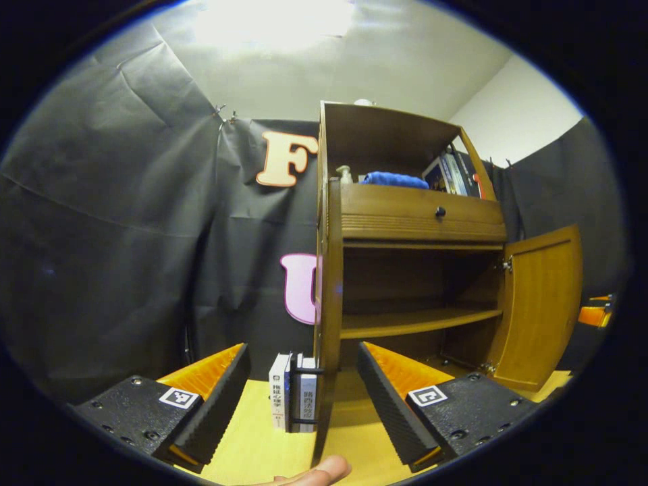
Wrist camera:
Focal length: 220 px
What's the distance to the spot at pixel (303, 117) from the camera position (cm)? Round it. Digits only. 111
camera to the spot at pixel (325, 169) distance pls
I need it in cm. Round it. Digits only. 52
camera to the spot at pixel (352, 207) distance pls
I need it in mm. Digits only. 477
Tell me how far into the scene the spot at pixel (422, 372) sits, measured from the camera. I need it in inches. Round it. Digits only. 4
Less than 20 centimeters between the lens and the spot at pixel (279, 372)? No.
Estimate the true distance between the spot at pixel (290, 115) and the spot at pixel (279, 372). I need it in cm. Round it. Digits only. 142
